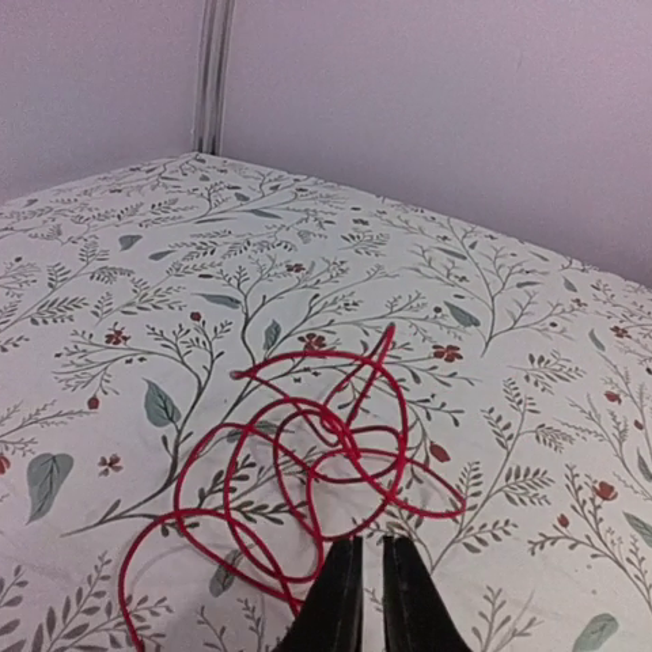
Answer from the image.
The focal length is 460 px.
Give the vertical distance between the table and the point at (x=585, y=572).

Approximately 0 cm.

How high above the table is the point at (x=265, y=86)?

Approximately 10 cm.

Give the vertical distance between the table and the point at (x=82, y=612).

Approximately 0 cm.

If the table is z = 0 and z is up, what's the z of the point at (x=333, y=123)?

Approximately 6 cm.

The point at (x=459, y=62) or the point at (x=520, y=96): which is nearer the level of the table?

The point at (x=520, y=96).

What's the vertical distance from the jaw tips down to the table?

Approximately 5 cm.

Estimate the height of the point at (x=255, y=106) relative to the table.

Approximately 7 cm.

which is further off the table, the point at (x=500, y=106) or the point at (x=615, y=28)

The point at (x=615, y=28).

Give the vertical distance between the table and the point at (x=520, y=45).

Approximately 20 cm.

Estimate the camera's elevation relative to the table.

Approximately 14 cm.

